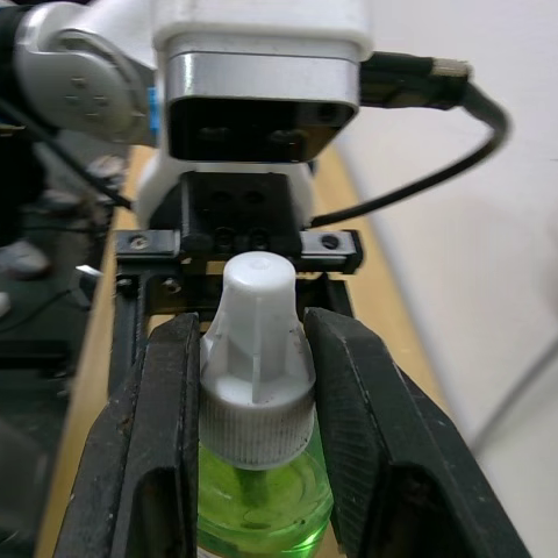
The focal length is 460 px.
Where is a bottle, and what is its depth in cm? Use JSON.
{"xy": [265, 493], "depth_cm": 10.0}
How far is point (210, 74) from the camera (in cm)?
9.0
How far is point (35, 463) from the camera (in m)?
0.400
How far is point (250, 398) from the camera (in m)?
0.087
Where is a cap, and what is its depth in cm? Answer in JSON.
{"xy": [257, 374], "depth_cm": 8.7}
